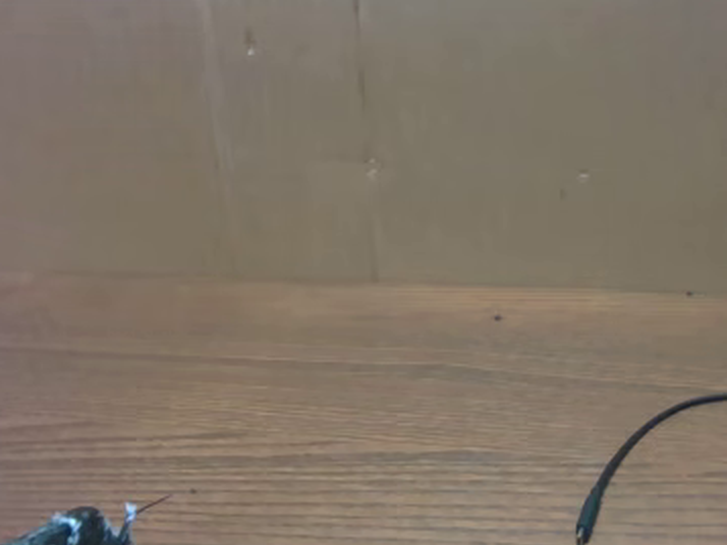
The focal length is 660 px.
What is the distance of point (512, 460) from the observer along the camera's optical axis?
385mm

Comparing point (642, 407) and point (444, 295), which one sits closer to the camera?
point (642, 407)

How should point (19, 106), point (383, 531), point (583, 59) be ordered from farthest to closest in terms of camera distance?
point (19, 106), point (583, 59), point (383, 531)

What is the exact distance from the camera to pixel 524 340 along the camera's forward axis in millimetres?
523

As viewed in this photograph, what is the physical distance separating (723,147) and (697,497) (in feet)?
1.047

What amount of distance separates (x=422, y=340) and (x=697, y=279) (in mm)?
262

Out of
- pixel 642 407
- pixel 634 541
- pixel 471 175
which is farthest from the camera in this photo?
pixel 471 175

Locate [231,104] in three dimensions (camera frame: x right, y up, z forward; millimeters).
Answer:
(-118, 153, 637)

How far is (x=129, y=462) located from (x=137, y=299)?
0.893 ft

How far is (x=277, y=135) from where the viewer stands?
2.082ft

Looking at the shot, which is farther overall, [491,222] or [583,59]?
[491,222]

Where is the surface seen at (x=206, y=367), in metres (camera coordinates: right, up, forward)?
(-0.120, -0.075, 0.536)

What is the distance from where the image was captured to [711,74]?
1.665 feet

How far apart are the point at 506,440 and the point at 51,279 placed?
549 millimetres

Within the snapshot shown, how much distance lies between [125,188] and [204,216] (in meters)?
0.086

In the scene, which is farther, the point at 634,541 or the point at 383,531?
the point at 383,531

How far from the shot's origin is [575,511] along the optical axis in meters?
0.341

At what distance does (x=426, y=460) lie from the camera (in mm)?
395

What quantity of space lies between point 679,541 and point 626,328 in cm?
24.0

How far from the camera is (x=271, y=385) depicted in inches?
19.63

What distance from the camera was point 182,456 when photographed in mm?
429

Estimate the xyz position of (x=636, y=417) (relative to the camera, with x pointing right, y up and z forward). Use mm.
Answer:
(179, -95, 409)

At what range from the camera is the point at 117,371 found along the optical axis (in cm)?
54.4
